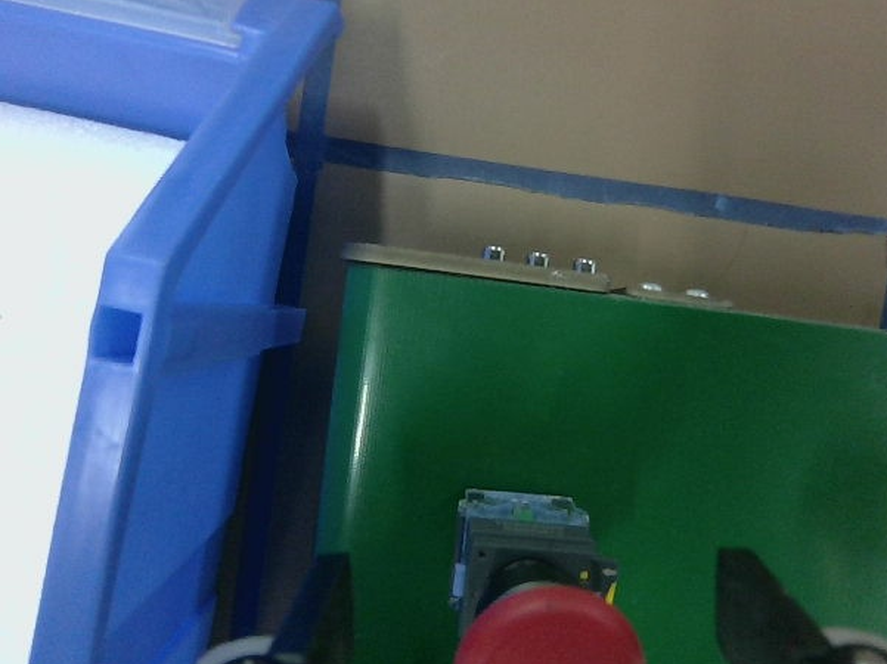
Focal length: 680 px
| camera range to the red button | 14 centimetres. |
